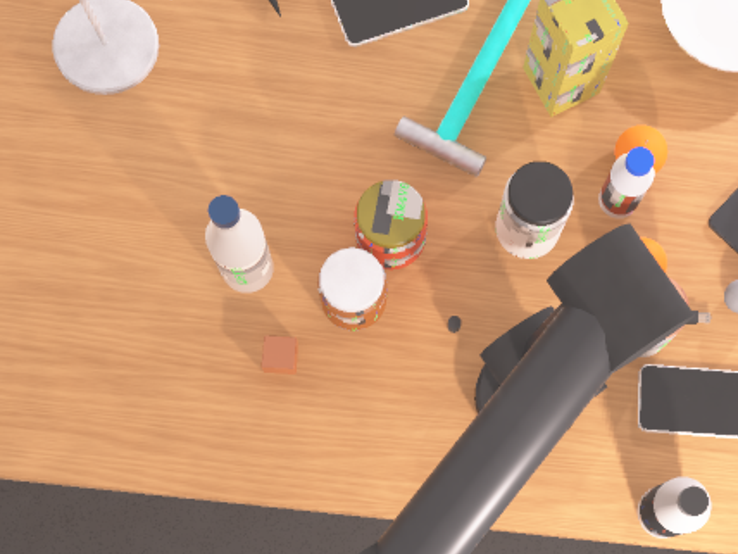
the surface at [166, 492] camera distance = 1.50 metres
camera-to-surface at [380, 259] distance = 1.51 metres
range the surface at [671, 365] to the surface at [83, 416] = 0.67 metres
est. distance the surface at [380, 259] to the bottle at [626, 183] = 0.29 metres
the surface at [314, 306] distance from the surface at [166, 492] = 0.26 metres
